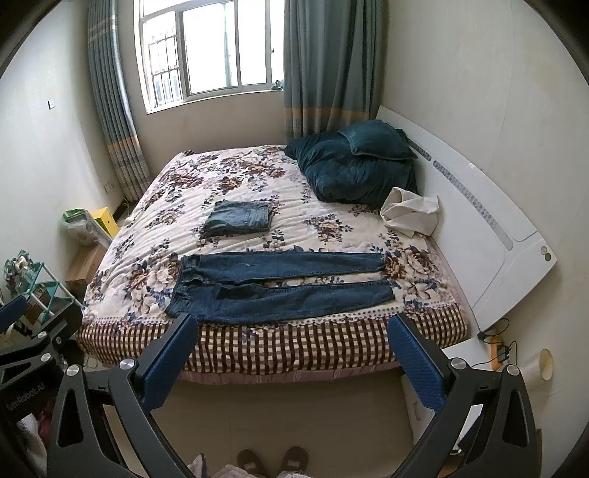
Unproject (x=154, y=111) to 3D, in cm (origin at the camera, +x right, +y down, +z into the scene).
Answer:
(-133.1, -132.6, 159.5)

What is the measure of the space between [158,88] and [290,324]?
2.474m

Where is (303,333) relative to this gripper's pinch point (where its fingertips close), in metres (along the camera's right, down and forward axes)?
(0.038, 0.246, 0.589)

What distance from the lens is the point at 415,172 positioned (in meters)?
1.217

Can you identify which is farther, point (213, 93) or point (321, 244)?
point (213, 93)

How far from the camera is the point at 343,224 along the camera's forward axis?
1.114 meters

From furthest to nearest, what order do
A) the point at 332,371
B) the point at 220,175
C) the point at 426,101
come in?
1. the point at 220,175
2. the point at 426,101
3. the point at 332,371

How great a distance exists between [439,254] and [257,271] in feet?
2.981

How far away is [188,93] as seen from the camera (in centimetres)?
162.5

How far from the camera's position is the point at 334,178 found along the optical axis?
3.831 ft

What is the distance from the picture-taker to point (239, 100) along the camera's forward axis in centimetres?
164.3

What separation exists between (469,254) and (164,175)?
6.796ft

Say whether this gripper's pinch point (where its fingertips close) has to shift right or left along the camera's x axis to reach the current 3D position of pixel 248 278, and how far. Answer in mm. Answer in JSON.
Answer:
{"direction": "left", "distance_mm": 169}

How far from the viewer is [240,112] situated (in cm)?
172.3

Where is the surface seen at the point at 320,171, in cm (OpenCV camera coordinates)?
(15.9, -43.6, 122.8)

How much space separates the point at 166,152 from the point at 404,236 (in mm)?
2258

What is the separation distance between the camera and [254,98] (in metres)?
1.642

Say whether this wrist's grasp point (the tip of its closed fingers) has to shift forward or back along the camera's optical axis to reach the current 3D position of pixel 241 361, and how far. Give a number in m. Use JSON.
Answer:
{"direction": "forward", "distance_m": 0.515}

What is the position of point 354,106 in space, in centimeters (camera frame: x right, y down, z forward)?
(54.6, -124.8, 165.4)

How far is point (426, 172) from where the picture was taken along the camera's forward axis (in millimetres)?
1120

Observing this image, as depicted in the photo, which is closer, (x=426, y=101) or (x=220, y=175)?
(x=426, y=101)

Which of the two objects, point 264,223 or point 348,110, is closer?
point 264,223

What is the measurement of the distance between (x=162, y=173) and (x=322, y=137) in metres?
1.306

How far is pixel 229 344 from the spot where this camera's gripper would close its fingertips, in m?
0.643

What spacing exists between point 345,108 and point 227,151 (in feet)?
3.627

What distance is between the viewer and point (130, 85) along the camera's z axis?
1.325 metres

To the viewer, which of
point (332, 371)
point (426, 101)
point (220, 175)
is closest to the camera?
point (332, 371)
